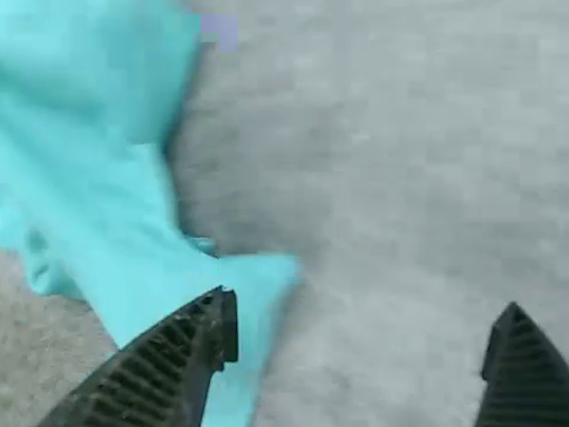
distance the point at <39, 272> to the point at <183, 136> (inches)	3.5
distance the point at <75, 412> to the point at <291, 194> (inches)	5.9
the point at <39, 272> depth value (inches)	9.2
the point at <183, 136> camera distance (inches)	8.7
line length the point at <324, 51> to the point at <567, 88> (inches)	3.8
more remote of the point at <75, 412> and the point at <324, 51>	point at <324, 51>
the point at <567, 88> observed depth (inches)	8.5
depth of the point at <102, 337> (inches)	9.5
